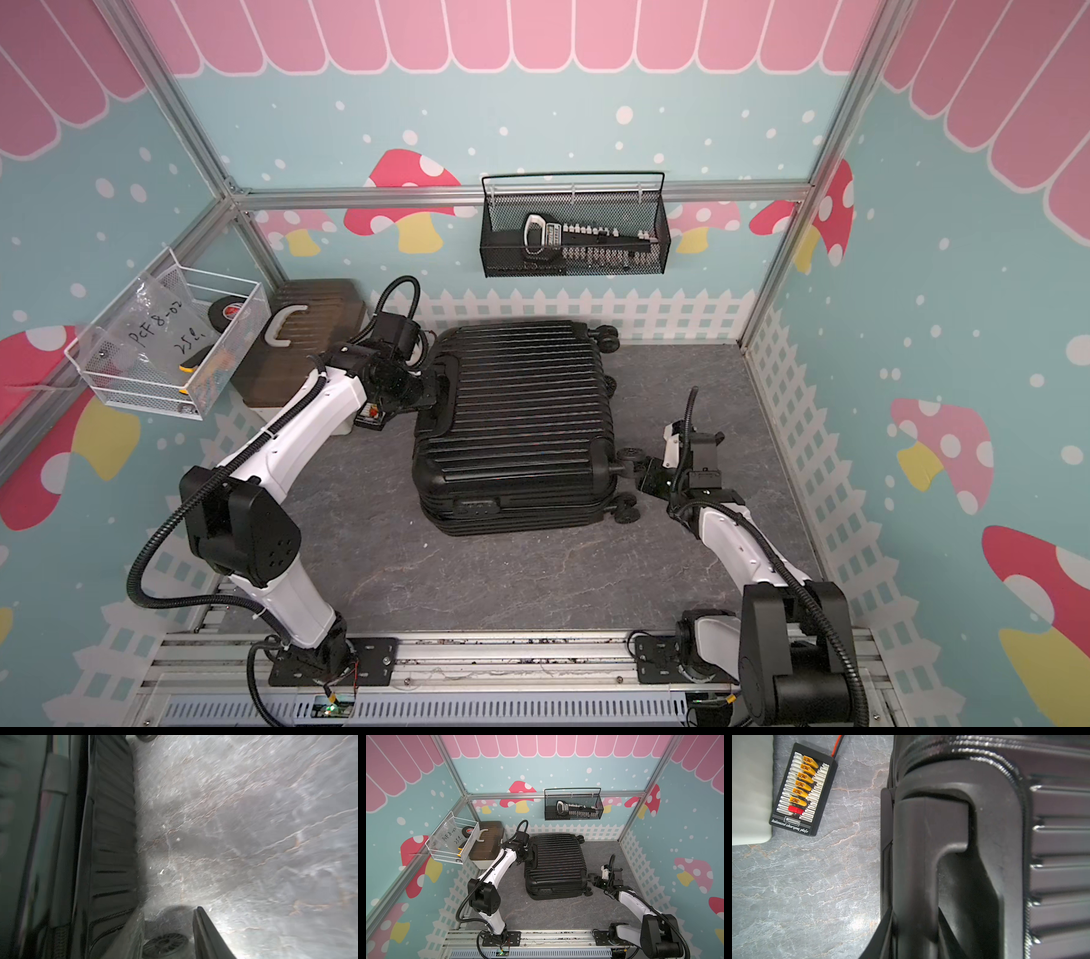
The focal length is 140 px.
Tell me how far into the scene the spot at pixel 211,832 sits, measured from the camera.
=> 0.167 m, roughly.
How far is the spot at pixel 129,770 from where the picture was taken?
=> Looks like 0.226 m.
What's the distance to the spot at pixel 237,761 from the camera position?
=> Around 0.165 m.
quick q: the spot at pixel 87,821 farther from cam than the spot at pixel 101,803?
=> no
